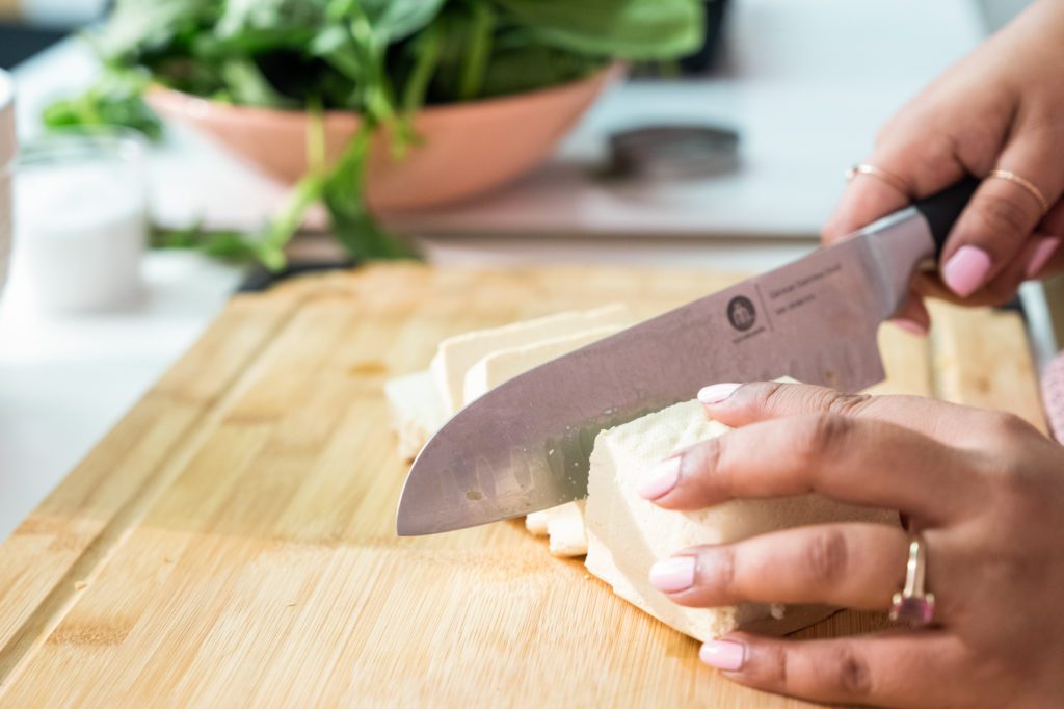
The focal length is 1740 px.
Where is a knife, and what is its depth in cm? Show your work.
Location: (672, 365)
Edges: (400, 505), (975, 186)
Span in pixels = √((975 − 400)² + (505 − 186)²) = 658 px
True span ≈ 21.0 cm
Distance = focal length × true span ÷ span in pixels = 1740 × 21.0 ÷ 658 = 55.5 cm
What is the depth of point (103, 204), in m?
0.718
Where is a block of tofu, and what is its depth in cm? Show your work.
Location: (674, 531)
Edges: (589, 476), (832, 610)
Span in pixels = √((832 − 589)² + (610 − 476)²) = 277 px
True span ≈ 8.3 cm
Distance = focal length × true span ÷ span in pixels = 1740 × 8.3 ÷ 277 = 52.1 cm
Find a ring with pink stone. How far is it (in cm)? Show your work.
Location: (914, 589)
Edges: (912, 626), (918, 534)
Span in pixels = √((918 − 912)² + (626 − 534)²) = 92 px
True span ≈ 2.5 cm
Distance = focal length × true span ÷ span in pixels = 1740 × 2.5 ÷ 92 = 47.3 cm
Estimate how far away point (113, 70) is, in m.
0.781
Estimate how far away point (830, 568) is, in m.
0.472
